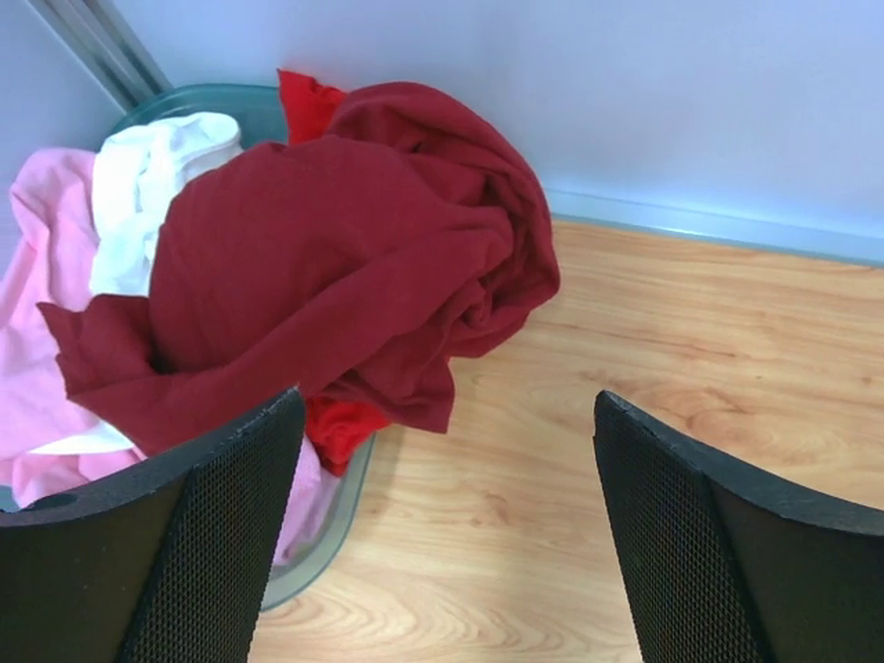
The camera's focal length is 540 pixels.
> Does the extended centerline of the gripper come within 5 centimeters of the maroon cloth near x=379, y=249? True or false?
False.
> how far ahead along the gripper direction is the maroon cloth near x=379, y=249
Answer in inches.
5.0 inches from the fingertips.
